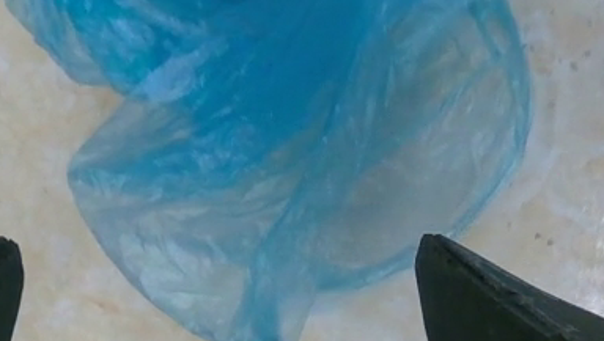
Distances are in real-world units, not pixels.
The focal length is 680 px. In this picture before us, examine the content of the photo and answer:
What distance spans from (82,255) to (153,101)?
122 mm

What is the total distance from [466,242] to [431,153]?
0.177ft

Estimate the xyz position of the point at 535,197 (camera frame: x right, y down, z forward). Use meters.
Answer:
(0.100, 0.011, 0.306)

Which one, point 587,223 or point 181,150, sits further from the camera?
point 587,223

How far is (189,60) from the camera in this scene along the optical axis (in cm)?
26.7

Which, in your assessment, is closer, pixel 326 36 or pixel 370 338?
pixel 326 36

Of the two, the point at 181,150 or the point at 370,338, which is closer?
the point at 181,150

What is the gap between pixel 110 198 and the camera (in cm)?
28.9

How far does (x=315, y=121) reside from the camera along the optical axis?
0.262 m

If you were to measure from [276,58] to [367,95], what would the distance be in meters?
0.041

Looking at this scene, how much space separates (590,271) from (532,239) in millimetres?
27

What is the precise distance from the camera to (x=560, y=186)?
303 mm

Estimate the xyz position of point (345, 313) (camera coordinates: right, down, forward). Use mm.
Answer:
(20, 67, 326)

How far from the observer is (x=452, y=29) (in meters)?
0.257

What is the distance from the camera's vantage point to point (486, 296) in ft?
0.376

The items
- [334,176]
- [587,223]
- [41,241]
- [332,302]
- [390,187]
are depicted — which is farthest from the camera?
[41,241]

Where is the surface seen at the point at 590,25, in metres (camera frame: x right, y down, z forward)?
(0.121, -0.061, 0.297)

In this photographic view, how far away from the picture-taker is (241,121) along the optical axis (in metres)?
0.265

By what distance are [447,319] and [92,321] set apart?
0.870ft

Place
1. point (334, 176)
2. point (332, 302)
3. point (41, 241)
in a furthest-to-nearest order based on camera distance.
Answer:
point (41, 241), point (332, 302), point (334, 176)

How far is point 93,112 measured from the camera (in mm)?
346

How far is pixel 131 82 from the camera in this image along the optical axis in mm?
274

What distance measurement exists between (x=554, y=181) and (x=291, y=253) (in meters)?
0.124
